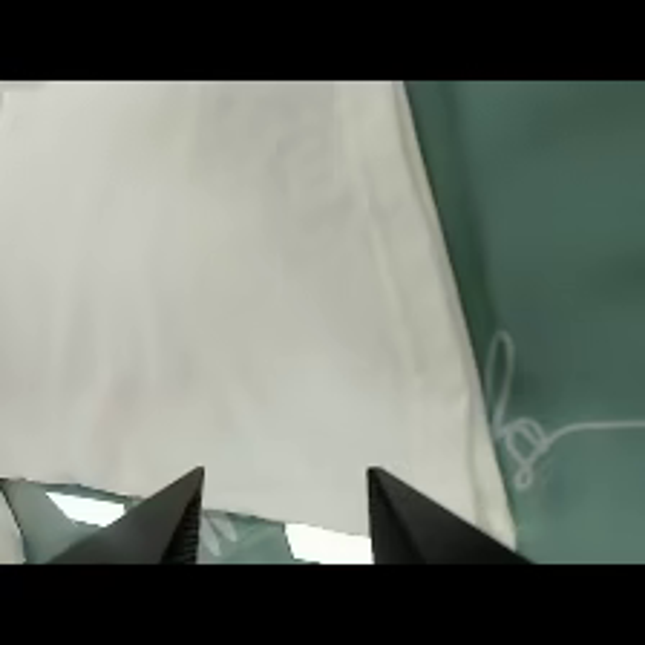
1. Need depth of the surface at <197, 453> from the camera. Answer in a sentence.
I'd estimate 275 mm.
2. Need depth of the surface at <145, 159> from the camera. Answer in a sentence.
I'd estimate 236 mm.
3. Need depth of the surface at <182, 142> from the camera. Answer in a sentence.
I'd estimate 219 mm.
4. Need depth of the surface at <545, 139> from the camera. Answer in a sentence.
I'd estimate 140 mm.
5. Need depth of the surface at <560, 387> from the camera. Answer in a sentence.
I'd estimate 155 mm.
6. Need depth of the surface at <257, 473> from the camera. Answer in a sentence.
I'd estimate 250 mm.
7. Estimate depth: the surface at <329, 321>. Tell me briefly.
199 mm, roughly.
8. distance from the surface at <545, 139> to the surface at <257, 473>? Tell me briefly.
Roughly 156 mm in a straight line.
